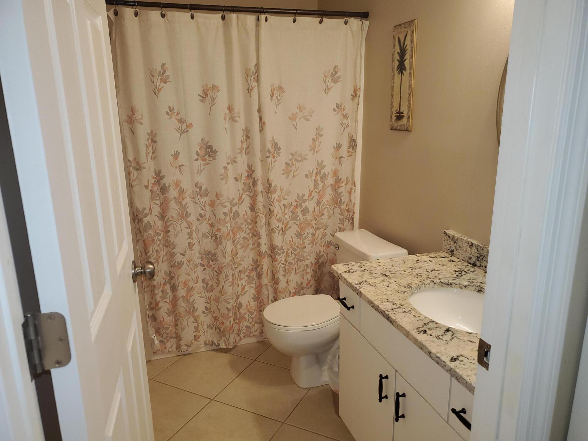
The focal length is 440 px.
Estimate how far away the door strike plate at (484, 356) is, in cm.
88.4
